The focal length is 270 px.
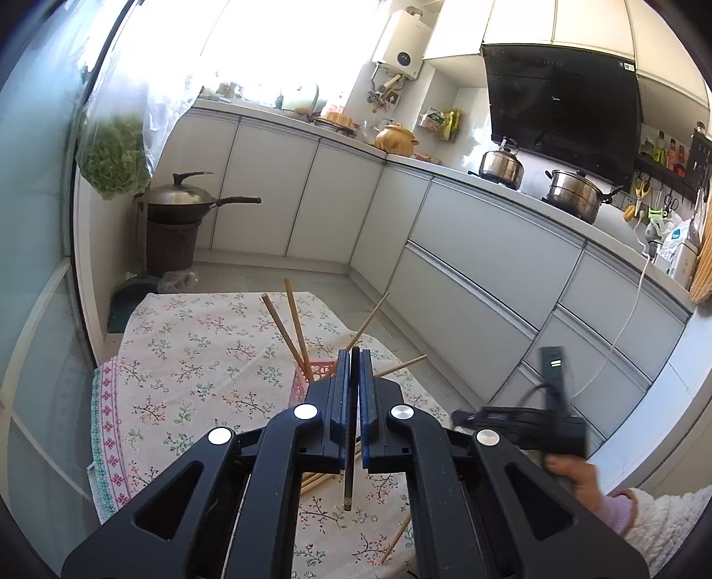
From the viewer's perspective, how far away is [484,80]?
124.6cm

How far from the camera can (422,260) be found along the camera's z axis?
3.810 feet

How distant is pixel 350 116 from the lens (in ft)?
5.338

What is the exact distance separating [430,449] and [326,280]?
58.60 inches

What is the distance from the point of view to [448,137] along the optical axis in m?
1.574

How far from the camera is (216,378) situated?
0.398m

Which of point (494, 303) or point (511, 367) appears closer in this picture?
point (511, 367)

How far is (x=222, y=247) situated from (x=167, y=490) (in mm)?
1356

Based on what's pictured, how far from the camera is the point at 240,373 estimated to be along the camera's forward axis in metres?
0.430

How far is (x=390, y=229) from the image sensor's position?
52.91 inches

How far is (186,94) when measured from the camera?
0.241m

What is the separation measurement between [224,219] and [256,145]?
1.218ft

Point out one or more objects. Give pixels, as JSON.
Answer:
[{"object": "dark chopstick", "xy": [349, 468]}]

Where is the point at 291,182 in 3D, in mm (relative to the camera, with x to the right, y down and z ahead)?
(-311, -523, 1219)

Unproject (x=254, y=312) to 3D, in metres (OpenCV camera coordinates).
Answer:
(-0.230, 0.047, 0.592)

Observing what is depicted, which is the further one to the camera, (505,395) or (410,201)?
(410,201)

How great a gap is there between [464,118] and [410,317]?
1448 mm

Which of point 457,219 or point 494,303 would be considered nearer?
point 494,303
